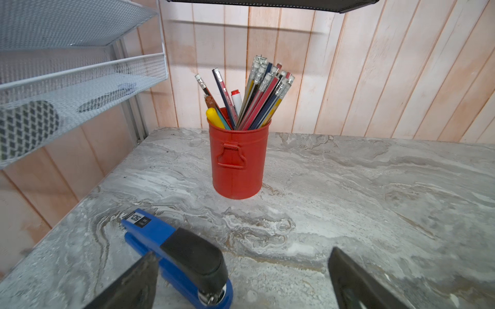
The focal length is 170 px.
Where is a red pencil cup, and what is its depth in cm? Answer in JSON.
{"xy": [238, 148], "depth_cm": 22.6}
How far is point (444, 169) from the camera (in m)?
0.36
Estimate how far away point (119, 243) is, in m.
0.22
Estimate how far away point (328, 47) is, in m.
0.39
